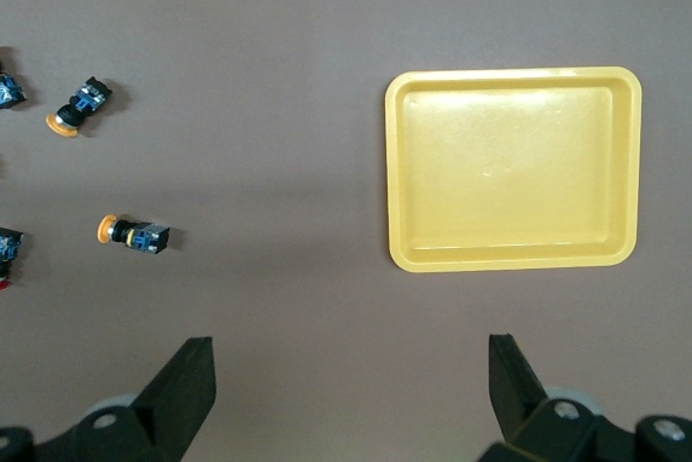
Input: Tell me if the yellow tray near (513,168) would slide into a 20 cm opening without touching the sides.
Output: no
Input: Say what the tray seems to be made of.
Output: The tray seems to be made of glossy plastic.
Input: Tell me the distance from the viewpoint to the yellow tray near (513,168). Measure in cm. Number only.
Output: 63.7
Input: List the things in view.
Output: Yellow tray, small blue-and-black parts, black gripper fingers, grey surface
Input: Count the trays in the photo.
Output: There is one tray.
